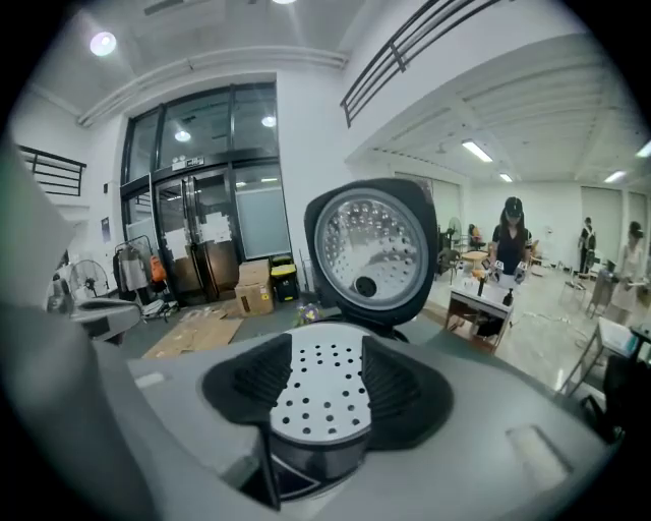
estimated depth of point (192,198): 2.14 metres.
estimated depth of the lid near (368,249): 0.27 metres.
estimated depth of point (319,267): 0.36 metres.
estimated depth of point (454,221): 3.55 metres.
